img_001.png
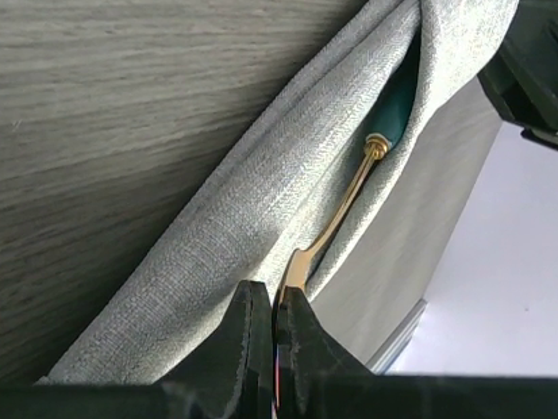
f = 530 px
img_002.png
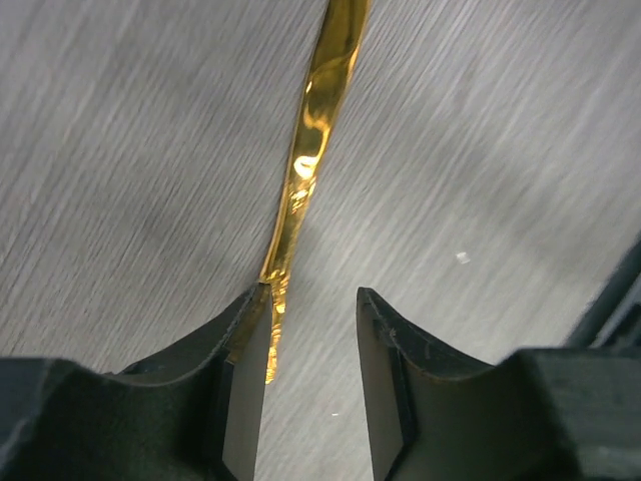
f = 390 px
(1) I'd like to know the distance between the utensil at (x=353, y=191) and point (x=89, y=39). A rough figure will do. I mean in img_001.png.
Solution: 106mm
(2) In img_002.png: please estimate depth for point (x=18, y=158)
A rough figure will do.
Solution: 156mm
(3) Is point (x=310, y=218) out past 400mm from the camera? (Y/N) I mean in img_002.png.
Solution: N
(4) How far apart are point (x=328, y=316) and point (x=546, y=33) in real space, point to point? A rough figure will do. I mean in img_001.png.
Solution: 213mm
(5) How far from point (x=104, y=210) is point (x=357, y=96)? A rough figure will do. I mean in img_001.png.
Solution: 89mm
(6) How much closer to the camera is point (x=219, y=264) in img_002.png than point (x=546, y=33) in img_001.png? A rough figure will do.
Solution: 70mm
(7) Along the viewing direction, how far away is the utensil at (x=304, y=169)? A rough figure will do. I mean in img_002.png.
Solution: 182mm
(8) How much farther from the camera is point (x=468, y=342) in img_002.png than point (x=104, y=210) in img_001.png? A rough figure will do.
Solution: 96mm
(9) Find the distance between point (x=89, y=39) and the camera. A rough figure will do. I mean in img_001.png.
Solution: 107mm
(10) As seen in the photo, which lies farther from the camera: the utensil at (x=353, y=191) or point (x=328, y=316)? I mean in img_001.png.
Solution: point (x=328, y=316)
